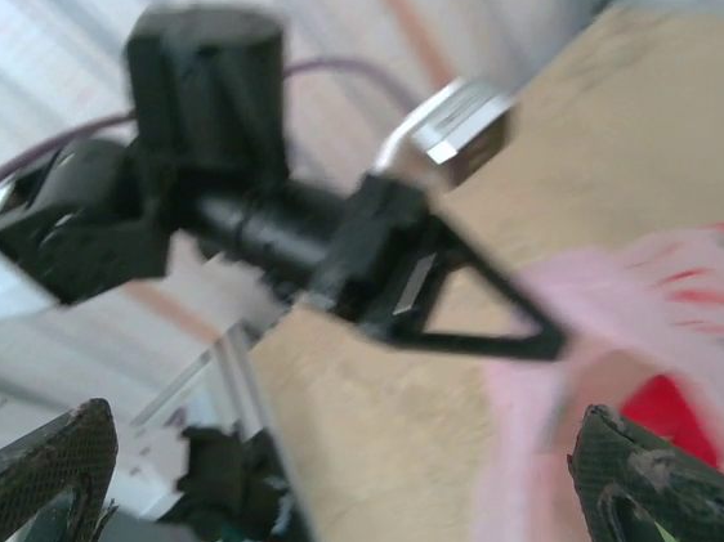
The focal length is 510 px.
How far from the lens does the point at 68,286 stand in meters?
0.25

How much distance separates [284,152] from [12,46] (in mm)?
463

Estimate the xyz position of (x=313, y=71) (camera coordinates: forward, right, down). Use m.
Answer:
(0.655, -0.064, -0.262)

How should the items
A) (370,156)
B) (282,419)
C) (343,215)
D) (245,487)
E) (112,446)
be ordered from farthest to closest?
(370,156), (282,419), (245,487), (343,215), (112,446)

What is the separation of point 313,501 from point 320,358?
17.1 cm

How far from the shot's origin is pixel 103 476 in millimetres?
87

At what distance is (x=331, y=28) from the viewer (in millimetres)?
637

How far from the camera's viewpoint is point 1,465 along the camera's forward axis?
2.54 inches

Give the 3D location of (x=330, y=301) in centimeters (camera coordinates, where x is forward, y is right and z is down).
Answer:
(20.0, -1.3, 1.2)

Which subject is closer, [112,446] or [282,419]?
[112,446]

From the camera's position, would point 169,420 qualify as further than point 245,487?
Yes

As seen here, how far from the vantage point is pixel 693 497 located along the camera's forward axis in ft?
0.22

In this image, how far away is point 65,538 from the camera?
0.249 feet

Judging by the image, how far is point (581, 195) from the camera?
557mm

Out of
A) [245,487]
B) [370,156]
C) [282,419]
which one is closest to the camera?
[245,487]

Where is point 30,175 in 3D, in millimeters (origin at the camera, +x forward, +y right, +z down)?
(256, -174, -50)

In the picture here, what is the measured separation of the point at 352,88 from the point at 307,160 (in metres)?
0.12

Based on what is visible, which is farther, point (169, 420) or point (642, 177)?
point (169, 420)

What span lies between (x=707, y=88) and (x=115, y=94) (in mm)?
654

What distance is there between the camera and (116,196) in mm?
241

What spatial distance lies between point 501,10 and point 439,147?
60.8cm

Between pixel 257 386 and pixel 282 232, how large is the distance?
49.0 cm

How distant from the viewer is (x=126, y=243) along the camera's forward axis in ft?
0.80
